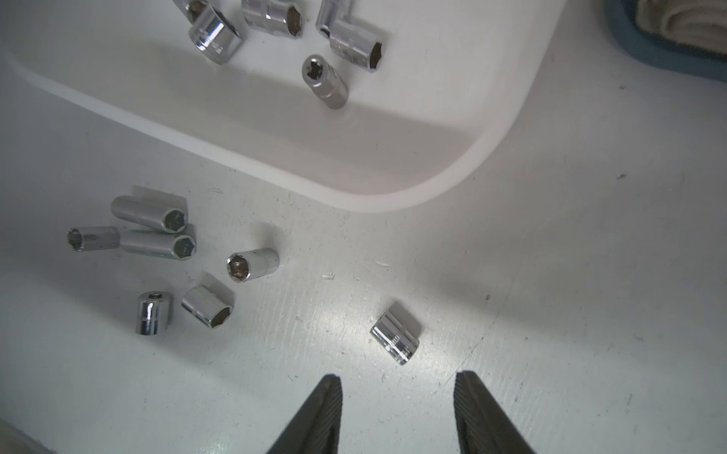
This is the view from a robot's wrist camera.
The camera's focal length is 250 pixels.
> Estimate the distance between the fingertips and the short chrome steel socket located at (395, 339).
0.057 m
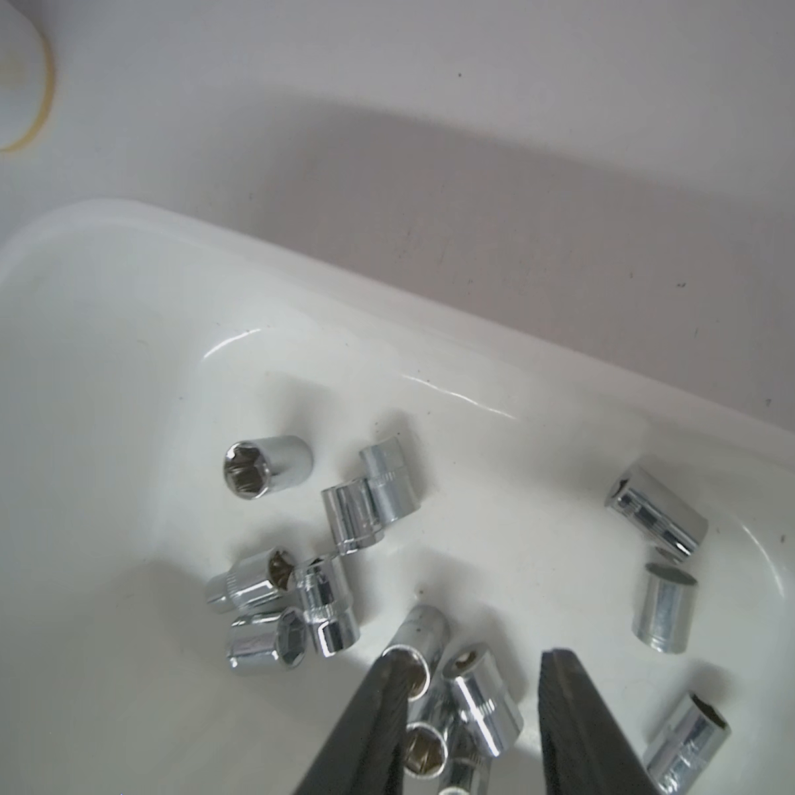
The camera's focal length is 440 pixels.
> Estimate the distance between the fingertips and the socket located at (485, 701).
0.060 m
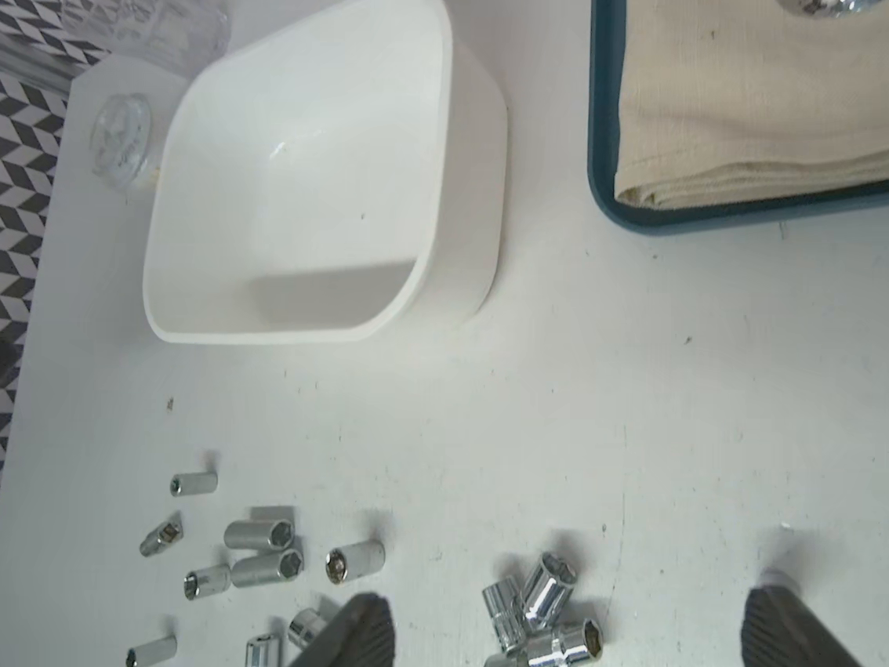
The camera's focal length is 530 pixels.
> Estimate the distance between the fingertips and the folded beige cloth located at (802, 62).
0.195 m
